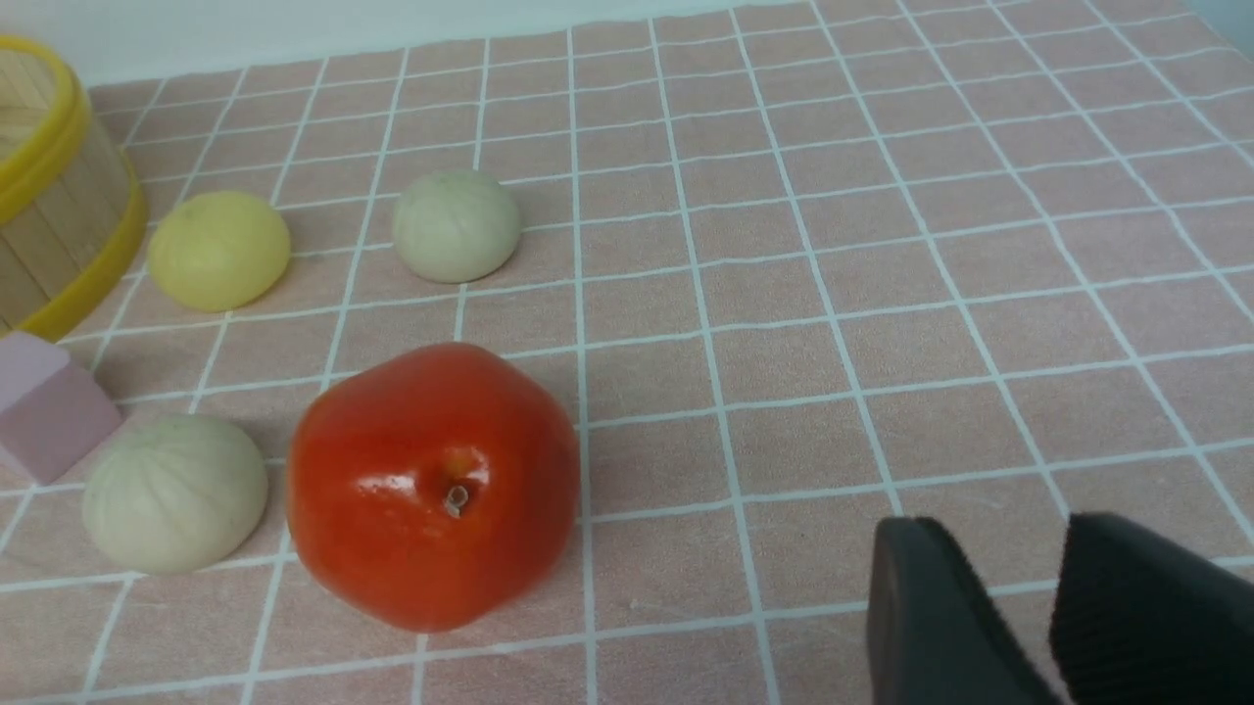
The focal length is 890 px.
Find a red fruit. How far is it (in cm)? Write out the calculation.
Pixel: (430, 485)
Opposite edges: (299, 555), (568, 421)
Apparent size = sqrt((568 - 299)**2 + (555 - 421)**2) = 301 px
Real size ~ 7.7 cm
Depth = focal length * real size / apparent size = 890 * 7.7 / 301 = 22.8 cm
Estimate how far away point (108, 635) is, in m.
0.27
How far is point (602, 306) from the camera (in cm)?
35.4
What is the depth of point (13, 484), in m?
0.31
